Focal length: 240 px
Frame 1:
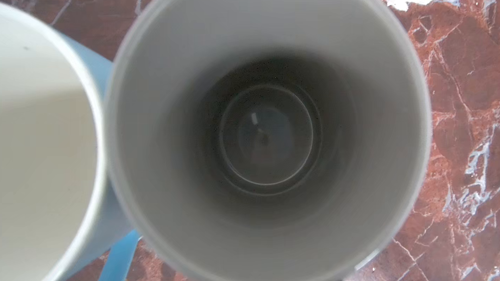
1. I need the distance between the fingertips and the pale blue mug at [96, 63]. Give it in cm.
9.0 cm.
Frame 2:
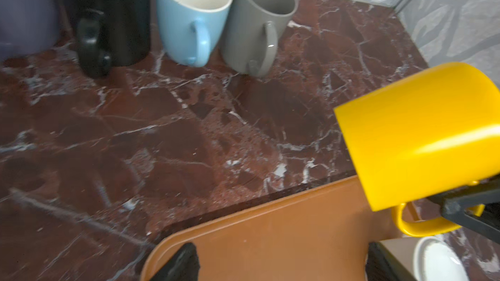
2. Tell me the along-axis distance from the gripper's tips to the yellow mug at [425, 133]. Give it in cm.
6.5 cm.
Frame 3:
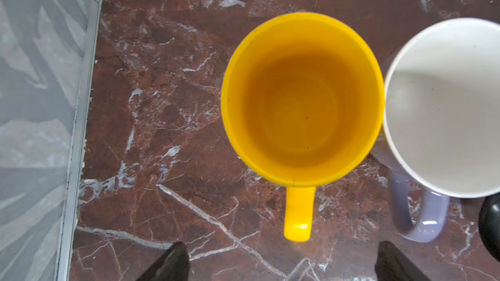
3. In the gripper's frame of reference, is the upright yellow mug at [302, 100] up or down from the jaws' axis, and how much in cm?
Up 0.9 cm.
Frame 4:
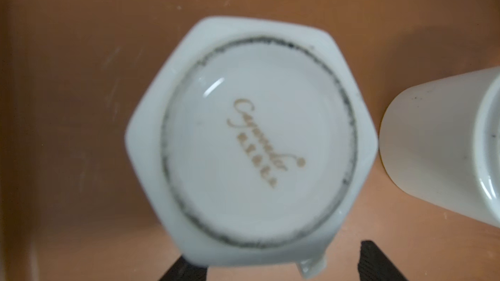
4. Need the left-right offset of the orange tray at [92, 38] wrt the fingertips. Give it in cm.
Left 11.8 cm.
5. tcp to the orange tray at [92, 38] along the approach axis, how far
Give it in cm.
9.5 cm.
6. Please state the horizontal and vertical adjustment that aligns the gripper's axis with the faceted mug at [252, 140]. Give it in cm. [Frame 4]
Left 0.6 cm, up 5.8 cm.
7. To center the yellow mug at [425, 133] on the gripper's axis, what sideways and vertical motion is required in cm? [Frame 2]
Right 9.0 cm, up 1.6 cm.
